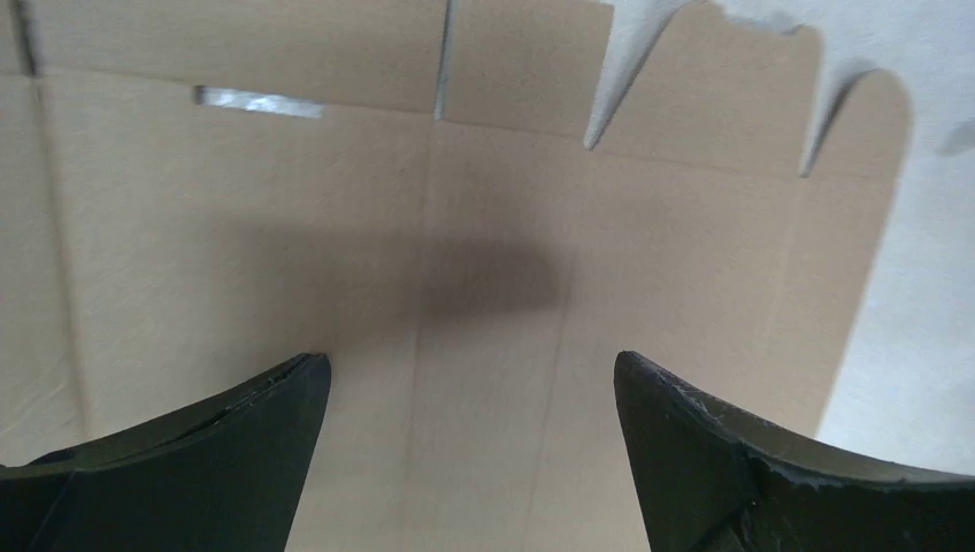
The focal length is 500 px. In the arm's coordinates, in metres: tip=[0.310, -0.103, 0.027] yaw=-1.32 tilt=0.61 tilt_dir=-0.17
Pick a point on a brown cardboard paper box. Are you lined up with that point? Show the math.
Brown cardboard paper box: pixel (468, 253)
Going straight down, the gripper lands at: (456, 341)
Offset right in the picture ~ 0.005 m
Offset up in the picture ~ 0.030 m
Picture right, in the arm's axes = (cos(yaw), sin(yaw)) = (cos(-1.32), sin(-1.32)) = (0.248, -0.969)
Picture up, in the arm's axes = (-sin(yaw), cos(yaw)) = (0.969, 0.248)
Move = offset right * picture right + offset up * picture up = 0.005 * (0.248, -0.969) + 0.030 * (0.969, 0.248) = (0.030, 0.003) m
Target = tip + move = (0.310, -0.103) + (0.030, 0.003) = (0.340, -0.100) m
Length of the move = sqrt(0.030**2 + 0.003**2) = 0.030 m
Lined up (within 0.02 m)? 0.030 >= 0.02, so no
